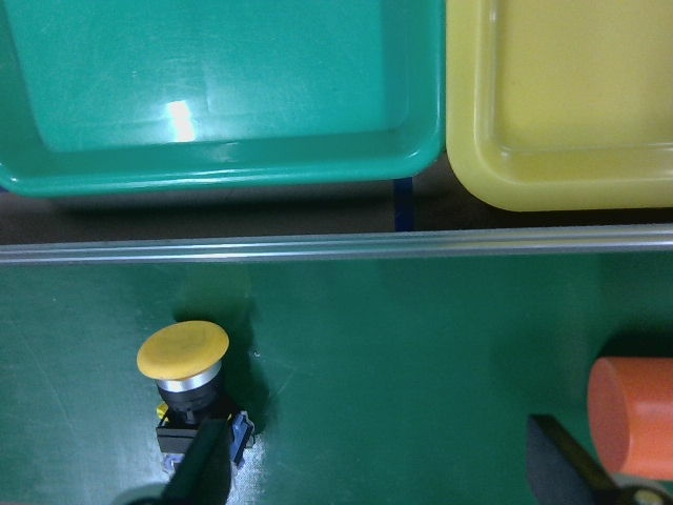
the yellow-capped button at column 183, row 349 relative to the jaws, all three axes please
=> 3.1 inches left, 0.4 inches up and 2.1 inches forward
